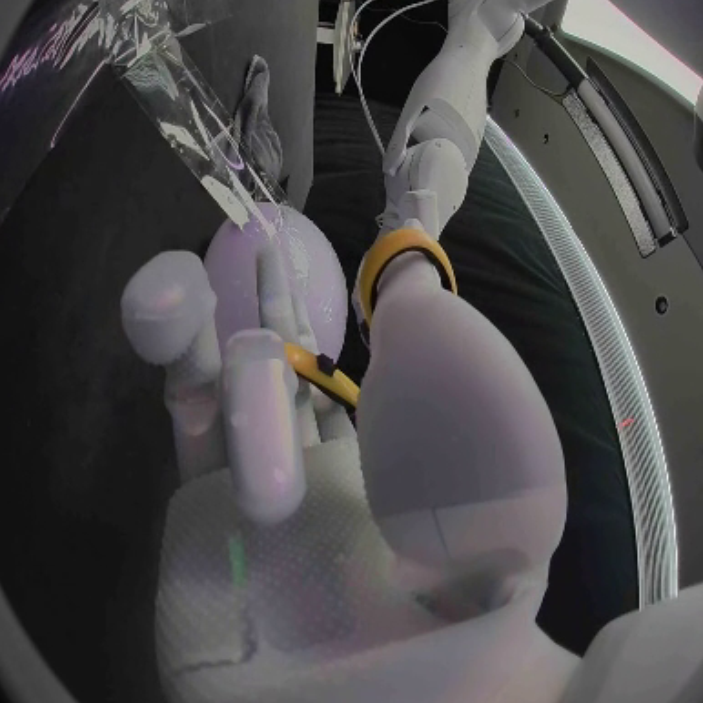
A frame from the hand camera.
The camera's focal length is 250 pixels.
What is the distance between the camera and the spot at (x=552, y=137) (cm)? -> 116.2 centimeters
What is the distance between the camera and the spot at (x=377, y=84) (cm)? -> 192.2 centimeters
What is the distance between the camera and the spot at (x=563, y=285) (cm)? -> 120.5 centimeters
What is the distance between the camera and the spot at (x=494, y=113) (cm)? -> 179.9 centimeters
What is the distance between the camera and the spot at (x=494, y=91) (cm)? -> 174.2 centimeters
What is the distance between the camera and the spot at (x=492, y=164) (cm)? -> 174.0 centimeters
